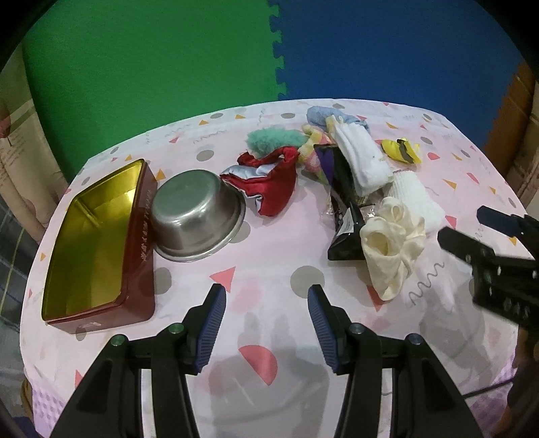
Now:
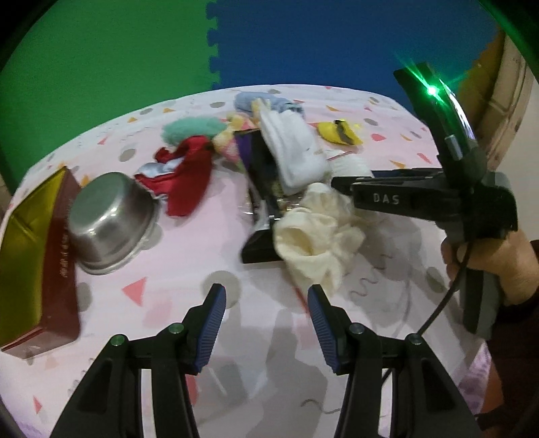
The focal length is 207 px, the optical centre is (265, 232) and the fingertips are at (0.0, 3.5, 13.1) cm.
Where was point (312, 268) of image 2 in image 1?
[388, 266]
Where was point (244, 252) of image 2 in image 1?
[330, 250]
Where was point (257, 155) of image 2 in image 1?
[338, 168]
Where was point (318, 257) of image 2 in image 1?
[393, 257]
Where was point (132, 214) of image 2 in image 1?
[221, 210]
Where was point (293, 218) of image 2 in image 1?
[375, 224]
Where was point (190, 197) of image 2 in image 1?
[280, 201]
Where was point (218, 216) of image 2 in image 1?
[301, 219]
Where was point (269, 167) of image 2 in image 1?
[349, 178]
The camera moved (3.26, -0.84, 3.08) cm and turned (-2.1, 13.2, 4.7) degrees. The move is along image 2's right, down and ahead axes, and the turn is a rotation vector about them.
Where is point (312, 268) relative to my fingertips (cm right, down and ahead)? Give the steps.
Match in image 1: (388, 266)
Lens distortion: too large to triangulate
Estimated depth ≈ 12.4 cm
Right of the camera = (x - centre x) × depth / focal length = (312 - 265) × 12.4 / 207 = 2.8 cm
Down from the camera = (y - centre y) × depth / focal length = (268 - 232) × 12.4 / 207 = 2.2 cm
From the fingertips = (right, down, depth) - fingertips = (2.8, 2.2, 12.4) - (0.0, 3.5, 13.1) = (2.8, -1.3, -0.7) cm
Is that point where the fingertips would close? maybe
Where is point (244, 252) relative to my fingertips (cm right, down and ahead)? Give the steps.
Match in image 1: (330, 250)
Lens distortion: too large to triangulate
Estimated depth ≈ 15.2 cm
Right of the camera = (x - centre x) × depth / focal length = (244 - 265) × 15.2 / 207 = -1.5 cm
Down from the camera = (y - centre y) × depth / focal length = (252 - 232) × 15.2 / 207 = 1.5 cm
From the fingertips = (right, down, depth) - fingertips = (-1.5, 1.5, 15.2) - (0.0, 3.5, 13.1) = (-1.5, -2.0, 2.1) cm
Is that point where the fingertips would close? no
